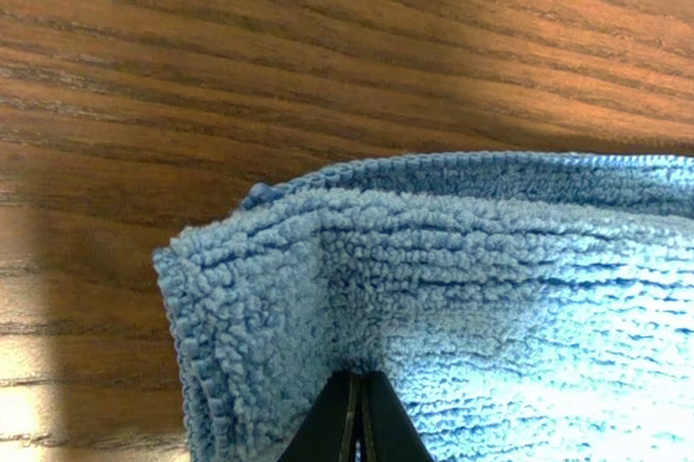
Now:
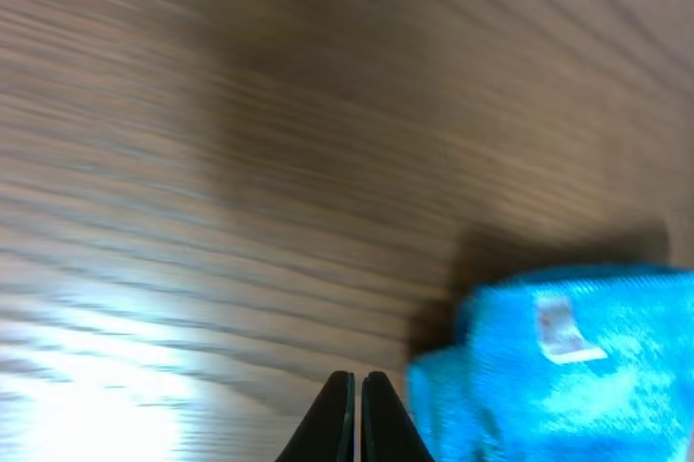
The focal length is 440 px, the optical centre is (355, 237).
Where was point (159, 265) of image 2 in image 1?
out of view
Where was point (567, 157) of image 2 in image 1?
out of view
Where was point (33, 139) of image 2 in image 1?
out of view
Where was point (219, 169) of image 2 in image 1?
out of view
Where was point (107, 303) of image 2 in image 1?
out of view
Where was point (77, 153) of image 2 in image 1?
out of view
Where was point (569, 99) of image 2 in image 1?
out of view
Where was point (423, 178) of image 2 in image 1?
out of view
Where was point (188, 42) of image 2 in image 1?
out of view
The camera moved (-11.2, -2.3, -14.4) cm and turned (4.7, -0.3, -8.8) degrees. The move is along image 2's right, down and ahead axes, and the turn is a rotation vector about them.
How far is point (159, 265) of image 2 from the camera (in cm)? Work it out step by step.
In image 1: out of view, so can't triangulate
Depth ≈ 17.1 cm
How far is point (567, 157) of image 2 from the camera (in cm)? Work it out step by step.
In image 1: out of view, so can't triangulate
Depth ≈ 22.4 cm
